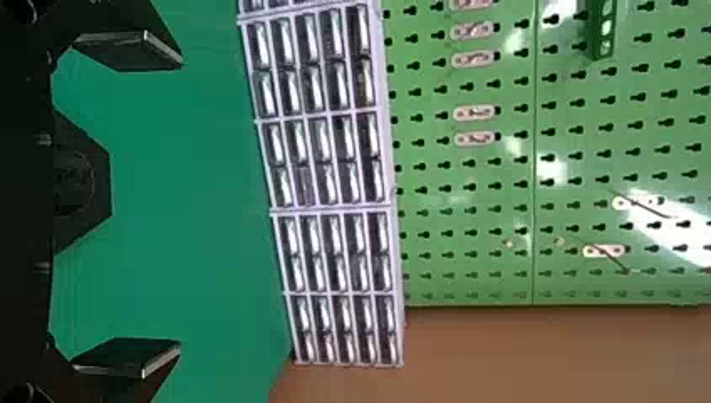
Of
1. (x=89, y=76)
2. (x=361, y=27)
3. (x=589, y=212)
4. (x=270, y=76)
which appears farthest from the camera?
(x=589, y=212)

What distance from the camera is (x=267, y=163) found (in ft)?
2.120

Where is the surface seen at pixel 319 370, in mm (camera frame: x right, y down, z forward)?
(-77, 336, 734)

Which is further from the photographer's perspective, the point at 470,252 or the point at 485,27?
the point at 470,252

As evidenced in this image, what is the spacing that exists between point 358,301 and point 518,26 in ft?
1.930

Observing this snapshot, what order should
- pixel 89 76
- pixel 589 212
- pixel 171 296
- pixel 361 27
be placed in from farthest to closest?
pixel 589 212 → pixel 361 27 → pixel 171 296 → pixel 89 76

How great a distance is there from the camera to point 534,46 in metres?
0.655

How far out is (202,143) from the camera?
48.1cm

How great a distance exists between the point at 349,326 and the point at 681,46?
30.39 inches

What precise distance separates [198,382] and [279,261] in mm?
280

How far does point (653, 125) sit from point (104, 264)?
86.0 cm

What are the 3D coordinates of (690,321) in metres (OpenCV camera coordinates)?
(0.684, 0.240, 0.737)

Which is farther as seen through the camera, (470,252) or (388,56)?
(470,252)

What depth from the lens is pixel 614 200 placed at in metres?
0.700

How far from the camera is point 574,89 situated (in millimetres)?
662

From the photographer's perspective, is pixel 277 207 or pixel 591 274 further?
pixel 591 274

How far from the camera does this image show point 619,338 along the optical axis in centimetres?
71.9

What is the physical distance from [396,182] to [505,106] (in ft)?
0.844

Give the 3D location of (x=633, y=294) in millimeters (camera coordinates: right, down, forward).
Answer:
(571, 186, 741)

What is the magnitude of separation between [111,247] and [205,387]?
9.02 inches

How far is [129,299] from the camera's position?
0.350m

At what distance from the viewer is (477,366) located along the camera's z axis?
0.694 metres

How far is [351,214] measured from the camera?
25.43 inches
